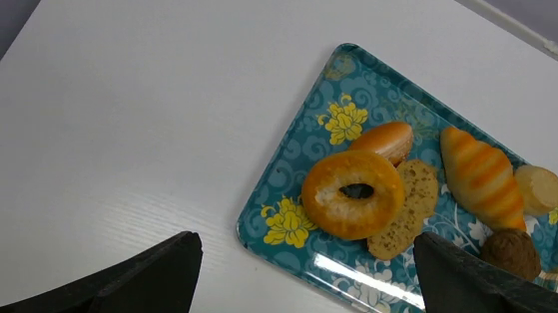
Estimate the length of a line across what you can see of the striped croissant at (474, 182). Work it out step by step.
Actual size ≈ 7.2 cm
Edges: (450, 191), (513, 170)
Size in pixels = √((513 - 450)² + (191 - 170)²) = 66 px
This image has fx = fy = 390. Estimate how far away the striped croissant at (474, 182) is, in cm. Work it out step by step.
Depth = focal length · actual size / size in pixels = 390 · 7.2 / 66 = 42.5 cm
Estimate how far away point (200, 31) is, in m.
0.407
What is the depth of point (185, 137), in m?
0.379
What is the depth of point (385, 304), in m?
0.409
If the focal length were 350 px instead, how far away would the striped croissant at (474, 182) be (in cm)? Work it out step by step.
Depth = focal length · actual size / size in pixels = 350 · 7.2 / 66 = 38.2 cm
